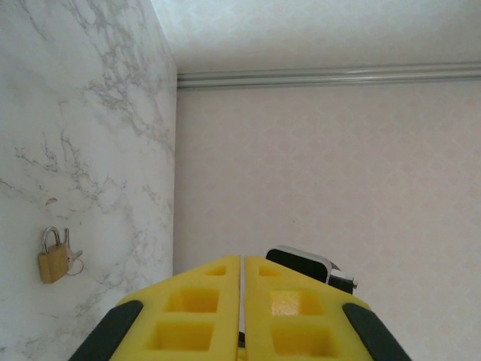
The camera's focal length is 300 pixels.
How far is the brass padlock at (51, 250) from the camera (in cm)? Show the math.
Physical size ≈ 4.2 cm
Opposite edges: (48, 227), (56, 280)
Apparent size = √((56 - 48)² + (280 - 227)²) = 54 px
Depth = focal length × physical size / apparent size = 300 × 4.2 / 54 = 23.3 cm
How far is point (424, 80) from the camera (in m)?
0.759
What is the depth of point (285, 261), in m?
0.191
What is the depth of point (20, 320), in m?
0.207
